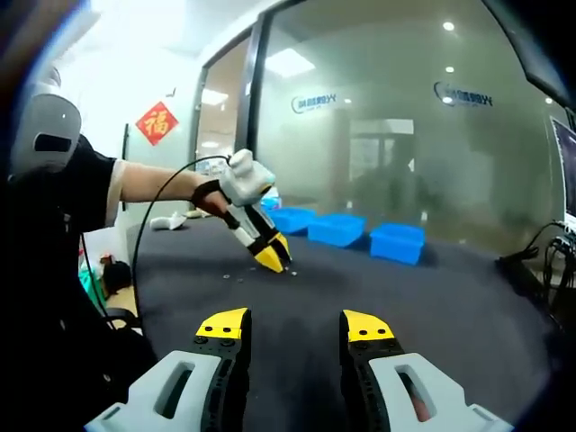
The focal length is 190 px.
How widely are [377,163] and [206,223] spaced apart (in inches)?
25.78

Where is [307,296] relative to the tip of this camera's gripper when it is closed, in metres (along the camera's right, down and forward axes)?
(0.004, 0.047, 0.118)

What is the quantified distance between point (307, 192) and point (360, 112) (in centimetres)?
41.3

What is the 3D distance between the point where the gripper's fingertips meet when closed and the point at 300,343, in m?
0.073

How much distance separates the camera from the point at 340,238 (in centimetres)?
44.5

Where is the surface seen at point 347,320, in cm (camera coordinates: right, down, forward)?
(2.7, 5.2, 8.8)

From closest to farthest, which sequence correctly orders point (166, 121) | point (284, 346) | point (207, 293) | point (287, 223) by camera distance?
point (284, 346) < point (207, 293) < point (287, 223) < point (166, 121)

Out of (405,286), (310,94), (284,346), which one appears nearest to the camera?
(284,346)

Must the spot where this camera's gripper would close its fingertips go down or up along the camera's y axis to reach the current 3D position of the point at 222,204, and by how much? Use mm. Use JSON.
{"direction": "up", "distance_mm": 82}

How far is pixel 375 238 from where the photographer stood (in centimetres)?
38.1

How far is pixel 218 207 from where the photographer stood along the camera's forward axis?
0.291m

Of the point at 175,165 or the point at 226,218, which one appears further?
the point at 175,165

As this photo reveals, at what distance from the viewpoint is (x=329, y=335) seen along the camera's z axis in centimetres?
17.1

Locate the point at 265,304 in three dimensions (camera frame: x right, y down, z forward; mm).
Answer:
(-40, 105, 223)

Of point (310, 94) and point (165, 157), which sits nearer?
point (310, 94)

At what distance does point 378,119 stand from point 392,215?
1.180 feet

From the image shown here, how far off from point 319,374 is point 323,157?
2.483 ft

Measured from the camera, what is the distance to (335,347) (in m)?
0.153

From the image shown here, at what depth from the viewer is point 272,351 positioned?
147 mm

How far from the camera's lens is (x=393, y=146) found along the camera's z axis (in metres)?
0.571

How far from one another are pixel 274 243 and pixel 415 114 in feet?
2.067

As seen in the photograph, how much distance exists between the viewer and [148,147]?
1.240 metres

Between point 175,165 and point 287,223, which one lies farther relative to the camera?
point 175,165

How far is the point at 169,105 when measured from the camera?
126.1 centimetres

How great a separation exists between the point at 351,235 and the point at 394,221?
0.278 meters

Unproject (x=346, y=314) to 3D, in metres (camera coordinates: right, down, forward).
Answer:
(0.028, 0.051, 0.094)

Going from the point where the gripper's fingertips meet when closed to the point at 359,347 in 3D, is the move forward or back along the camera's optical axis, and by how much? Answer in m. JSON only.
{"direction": "back", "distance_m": 0.063}
